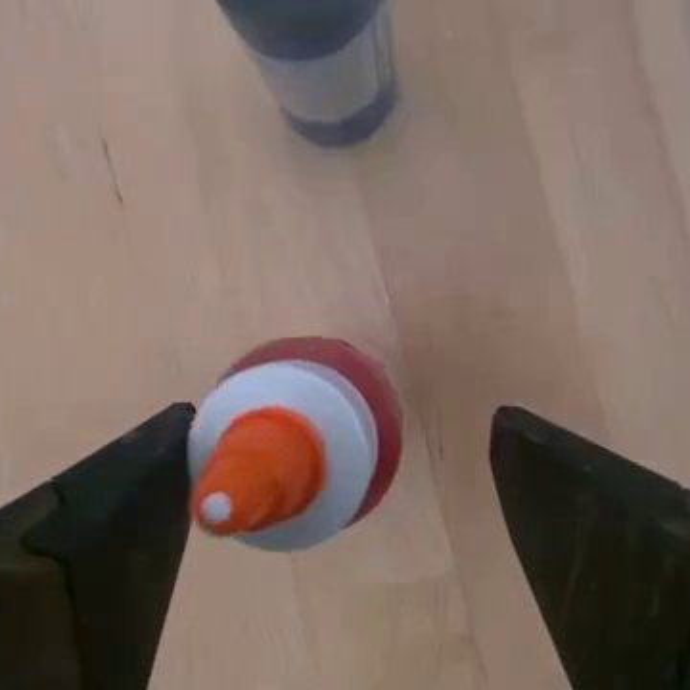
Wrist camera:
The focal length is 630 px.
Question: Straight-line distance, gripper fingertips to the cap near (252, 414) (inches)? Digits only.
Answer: 1

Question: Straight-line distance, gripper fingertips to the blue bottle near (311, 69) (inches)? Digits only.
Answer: 3

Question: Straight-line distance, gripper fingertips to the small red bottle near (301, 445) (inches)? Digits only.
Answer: 1

